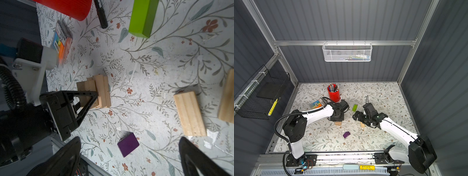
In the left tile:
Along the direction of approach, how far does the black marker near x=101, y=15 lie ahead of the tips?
214 mm
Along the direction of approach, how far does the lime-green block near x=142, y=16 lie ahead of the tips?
122 mm
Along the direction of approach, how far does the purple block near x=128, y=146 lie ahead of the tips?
76 mm
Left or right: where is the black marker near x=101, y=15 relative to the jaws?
left
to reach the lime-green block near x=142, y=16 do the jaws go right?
yes
